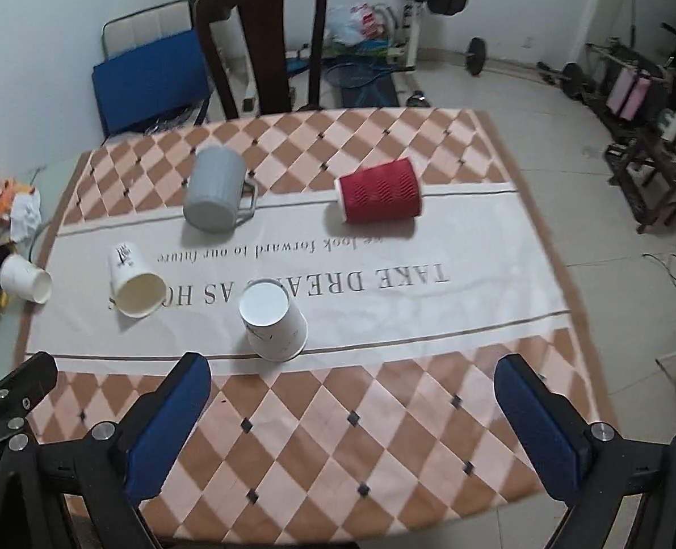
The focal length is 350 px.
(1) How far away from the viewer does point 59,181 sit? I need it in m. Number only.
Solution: 0.559
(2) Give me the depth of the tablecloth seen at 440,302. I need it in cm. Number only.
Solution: 43.2
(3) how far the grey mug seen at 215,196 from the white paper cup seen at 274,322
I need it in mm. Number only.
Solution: 203
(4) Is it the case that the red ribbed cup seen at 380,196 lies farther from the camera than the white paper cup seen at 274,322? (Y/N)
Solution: Y
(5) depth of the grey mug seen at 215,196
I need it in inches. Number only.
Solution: 16.9
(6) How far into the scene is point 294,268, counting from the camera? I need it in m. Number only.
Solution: 0.458
